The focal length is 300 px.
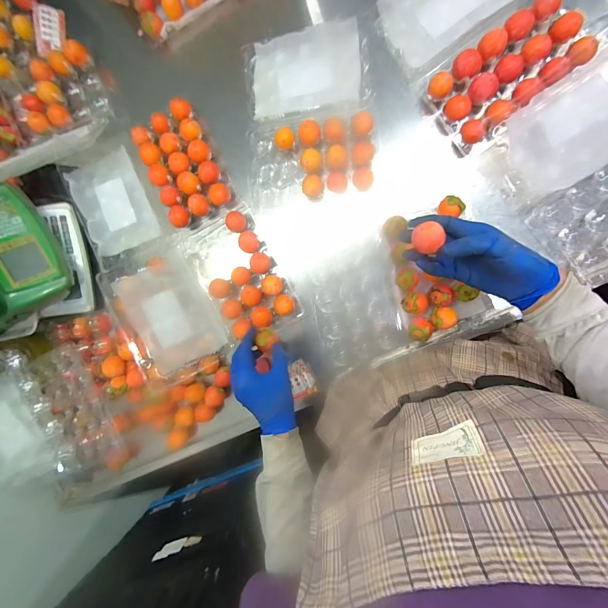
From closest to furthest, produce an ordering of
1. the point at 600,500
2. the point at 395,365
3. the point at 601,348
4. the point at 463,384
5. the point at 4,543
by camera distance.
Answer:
the point at 600,500, the point at 601,348, the point at 463,384, the point at 395,365, the point at 4,543

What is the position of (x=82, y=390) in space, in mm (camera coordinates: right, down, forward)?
(-432, 168, 591)

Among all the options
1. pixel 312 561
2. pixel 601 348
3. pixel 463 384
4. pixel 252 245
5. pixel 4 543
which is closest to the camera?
pixel 312 561

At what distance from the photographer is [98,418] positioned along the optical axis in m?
0.598

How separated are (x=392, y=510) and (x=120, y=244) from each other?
0.638 m

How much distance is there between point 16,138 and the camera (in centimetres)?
61.4

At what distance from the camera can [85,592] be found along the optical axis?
2.014ft

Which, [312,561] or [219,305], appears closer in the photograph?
[312,561]

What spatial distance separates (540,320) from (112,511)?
1.077 m

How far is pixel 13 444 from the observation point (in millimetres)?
603

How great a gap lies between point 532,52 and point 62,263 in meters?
0.847

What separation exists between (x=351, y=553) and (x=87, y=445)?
61.3 centimetres

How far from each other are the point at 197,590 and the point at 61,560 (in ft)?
1.489

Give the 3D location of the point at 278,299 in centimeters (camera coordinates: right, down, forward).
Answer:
(-4.7, -0.9, 54.1)

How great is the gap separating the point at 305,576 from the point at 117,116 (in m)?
0.810

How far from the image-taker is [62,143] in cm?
49.7

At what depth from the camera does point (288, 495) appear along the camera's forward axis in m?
0.396

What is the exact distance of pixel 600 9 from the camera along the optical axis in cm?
43.7

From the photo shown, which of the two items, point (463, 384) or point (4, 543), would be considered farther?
point (4, 543)

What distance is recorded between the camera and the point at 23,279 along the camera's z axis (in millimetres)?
523

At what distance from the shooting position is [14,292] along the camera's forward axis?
0.512m

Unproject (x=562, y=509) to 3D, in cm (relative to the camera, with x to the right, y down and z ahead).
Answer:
(14.7, 11.6, 17.6)

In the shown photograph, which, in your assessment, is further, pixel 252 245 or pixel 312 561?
pixel 252 245
